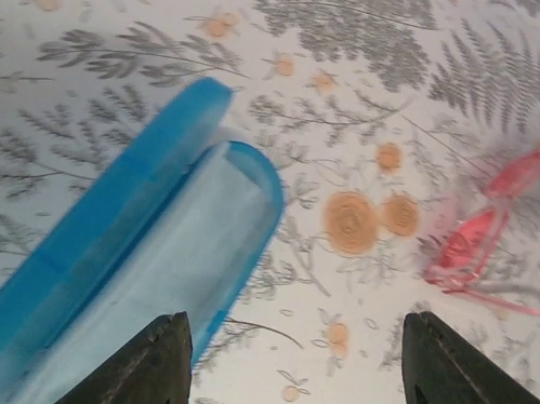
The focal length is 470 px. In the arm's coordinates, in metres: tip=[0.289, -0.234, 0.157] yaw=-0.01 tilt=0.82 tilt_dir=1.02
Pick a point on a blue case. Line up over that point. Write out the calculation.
Blue case: at (48, 294)
Where the gripper would land: (146, 310)
Offset right in the picture: about -0.045 m
Offset up in the picture: about 0.009 m
Picture right, in the arm's axes = (cos(yaw), sin(yaw)) = (cos(-0.01), sin(-0.01)) = (1.000, -0.010)
Picture up, in the arm's axes = (-sin(yaw), cos(yaw)) = (0.010, 1.000)
Move = offset right * picture right + offset up * picture up = -0.045 * (1.000, -0.010) + 0.009 * (0.010, 1.000) = (-0.045, 0.009) m
Goal = tip + move = (0.289, -0.234) + (-0.045, 0.009) = (0.244, -0.225) m
Distance to move = sqrt((-0.045)^2 + 0.009^2) = 0.046 m
Already lined up (within 0.02 m)? 0.046 >= 0.02, so no
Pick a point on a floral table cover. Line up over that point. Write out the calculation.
Floral table cover: at (424, 40)
Where the gripper would land: (146, 310)
Offset right in the picture: about 0.194 m
Offset up in the picture: about 0.190 m
Picture right, in the arm's axes = (cos(yaw), sin(yaw)) = (cos(-0.01), sin(-0.01)) = (1.000, -0.010)
Picture up, in the arm's axes = (-sin(yaw), cos(yaw)) = (0.010, 1.000)
Move = offset right * picture right + offset up * picture up = 0.194 * (1.000, -0.010) + 0.190 * (0.010, 1.000) = (0.196, 0.188) m
Goal = tip + move = (0.289, -0.234) + (0.196, 0.188) = (0.485, -0.046) m
Distance to move = sqrt(0.196^2 + 0.188^2) = 0.272 m
Already lined up (within 0.02 m)? 0.272 >= 0.02, so no
